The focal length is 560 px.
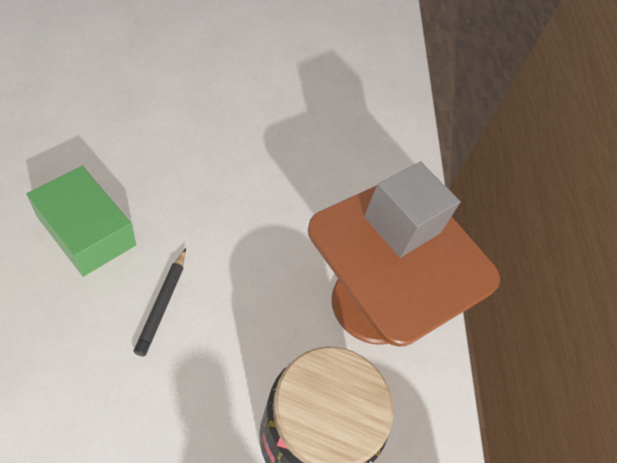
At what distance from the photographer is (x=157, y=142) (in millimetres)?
565

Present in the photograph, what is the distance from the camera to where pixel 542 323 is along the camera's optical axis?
3.260 ft

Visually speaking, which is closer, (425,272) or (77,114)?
(425,272)

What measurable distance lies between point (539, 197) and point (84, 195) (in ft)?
2.79

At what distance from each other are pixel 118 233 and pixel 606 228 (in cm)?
71.9

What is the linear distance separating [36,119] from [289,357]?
0.35 m

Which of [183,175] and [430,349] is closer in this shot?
[430,349]

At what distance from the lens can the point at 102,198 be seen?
47.6cm

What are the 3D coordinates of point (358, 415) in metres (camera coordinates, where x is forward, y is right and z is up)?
(0.350, 0.032, -0.116)

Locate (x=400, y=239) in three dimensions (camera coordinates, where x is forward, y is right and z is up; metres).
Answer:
(0.405, 0.067, -0.006)

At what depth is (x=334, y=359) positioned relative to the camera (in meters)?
0.37

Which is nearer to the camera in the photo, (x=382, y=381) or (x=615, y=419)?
(x=382, y=381)

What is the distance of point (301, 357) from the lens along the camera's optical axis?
14.37 inches

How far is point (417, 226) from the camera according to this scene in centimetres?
38.2

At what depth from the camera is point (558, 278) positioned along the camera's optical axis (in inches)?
37.66

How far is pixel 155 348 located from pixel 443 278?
235 mm

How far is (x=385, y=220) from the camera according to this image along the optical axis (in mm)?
410
